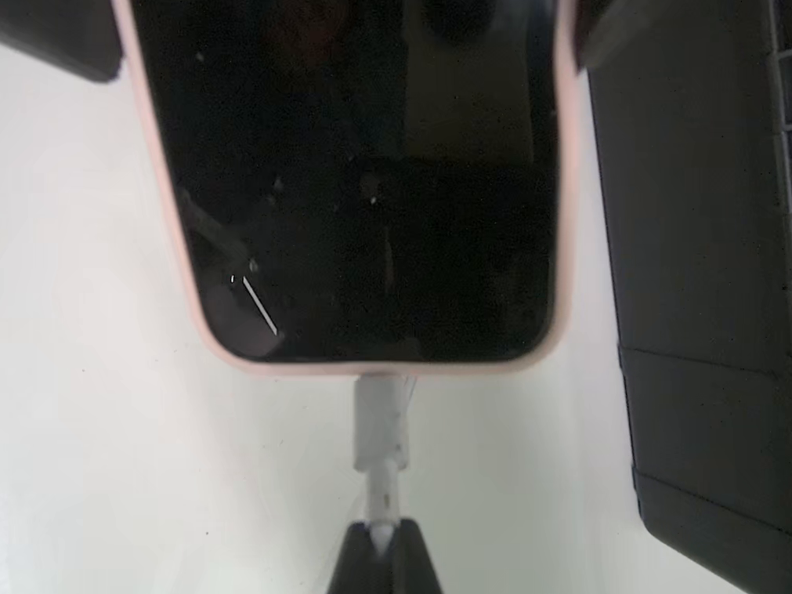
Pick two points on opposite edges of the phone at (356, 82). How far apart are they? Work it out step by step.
Real size: about 6.8 cm
Endpoints: (132, 82), (573, 82)
Size in pixels = 573 - 132 = 441 px
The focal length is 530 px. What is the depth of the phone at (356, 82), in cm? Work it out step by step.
Distance = focal length * real size / size in pixels = 530 * 6.8 / 441 = 8.2 cm
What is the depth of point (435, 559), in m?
0.251
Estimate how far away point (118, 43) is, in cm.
10.3
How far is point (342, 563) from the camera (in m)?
0.082
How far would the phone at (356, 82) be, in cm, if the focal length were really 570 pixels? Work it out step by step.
Distance = focal length * real size / size in pixels = 570 * 6.8 / 441 = 8.8 cm
